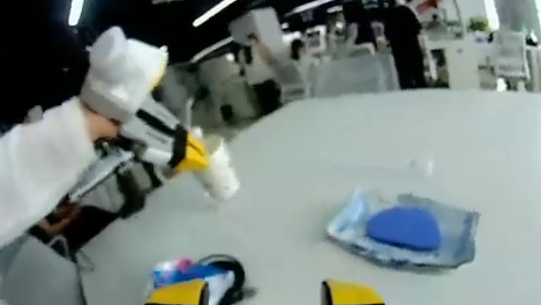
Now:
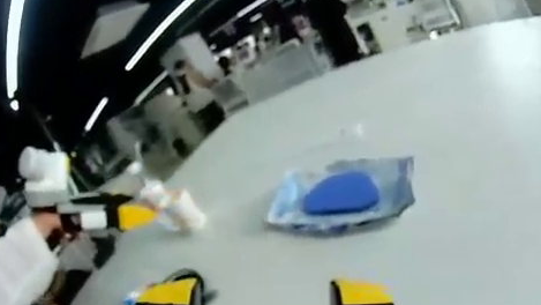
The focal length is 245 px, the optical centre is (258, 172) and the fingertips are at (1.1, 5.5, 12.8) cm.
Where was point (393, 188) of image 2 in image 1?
[457, 239]
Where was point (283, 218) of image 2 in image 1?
[344, 235]
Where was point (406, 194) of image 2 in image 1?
[468, 249]
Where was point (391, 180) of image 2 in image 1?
[455, 230]
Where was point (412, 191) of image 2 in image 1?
[474, 248]
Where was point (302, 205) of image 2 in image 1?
[365, 226]
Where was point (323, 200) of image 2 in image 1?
[386, 228]
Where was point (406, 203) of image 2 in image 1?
[467, 259]
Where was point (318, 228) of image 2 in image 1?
[377, 256]
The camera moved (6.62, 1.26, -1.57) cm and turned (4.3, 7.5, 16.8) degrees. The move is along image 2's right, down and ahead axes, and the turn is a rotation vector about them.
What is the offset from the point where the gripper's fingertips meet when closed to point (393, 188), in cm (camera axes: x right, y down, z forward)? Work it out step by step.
Same point in image 1: (457, 239)
Lens distortion: too large to triangulate
Estimated depth ≈ 26.4 cm
Right of the camera ≈ 16.4 cm
Down from the camera ≈ 2.0 cm
From the fingertips = (right, down, depth) - fingertips = (16.4, 2.0, 26.4) - (1.1, 5.5, 12.8) = (15.3, -3.5, 13.6) cm
Between the fingers? no
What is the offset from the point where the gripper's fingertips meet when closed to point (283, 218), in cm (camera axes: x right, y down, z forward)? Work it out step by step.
Same point in image 1: (344, 235)
Lens distortion: too large to triangulate
Estimated depth ≈ 34.4 cm
Right of the camera = (x - centre x) · depth / focal length = (283 - 258) · 34.4 / 245 = 3.5 cm
Down from the camera = (y - centre y) · depth / focal length = (218 - 172) · 34.4 / 245 = 6.5 cm
From the fingertips = (right, down, depth) - fingertips = (3.5, 6.5, 34.4) - (1.1, 5.5, 12.8) = (2.4, 1.0, 21.6) cm
Between the fingers? no
